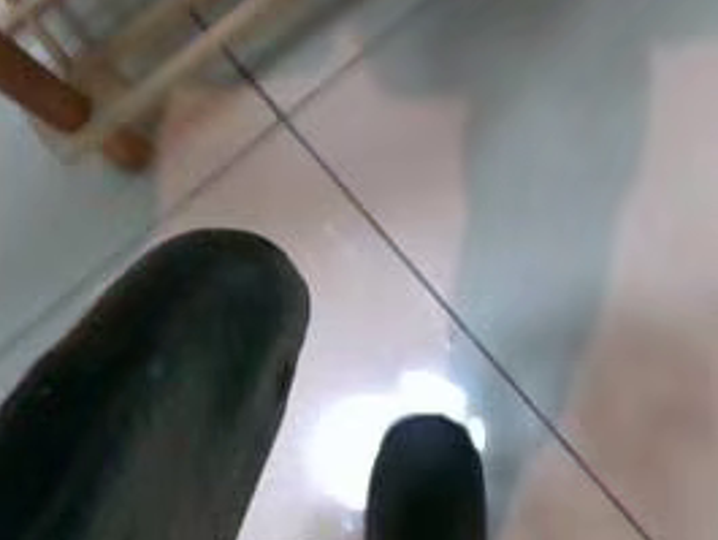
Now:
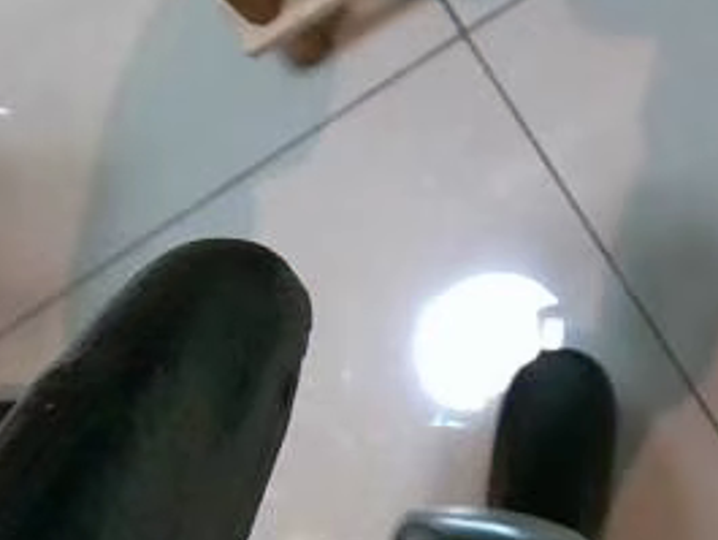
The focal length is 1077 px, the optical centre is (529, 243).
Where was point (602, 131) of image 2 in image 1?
[431, 195]
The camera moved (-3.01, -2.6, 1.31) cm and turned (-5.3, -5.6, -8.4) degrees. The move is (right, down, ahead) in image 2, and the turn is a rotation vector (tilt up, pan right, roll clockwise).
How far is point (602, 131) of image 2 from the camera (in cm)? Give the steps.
Same point in image 1: (431, 195)
Lens distortion: small
Corrected for the turn = (431, 195) rotated by (5.3, 5.6, 8.4) degrees = (551, 89)
Shift in x = 551 - 602 = -51 px
Pixels from centre = 551 - 529 = 22 px
Depth = (focal length * move right - pixels from centre * move ahead) / shift = (1077 * (-3.01) - 22 * 1.31) / (-51) = (-3241.77 - 28.82) / (-51) = -3270.59 / (-51) = 64.1 cm
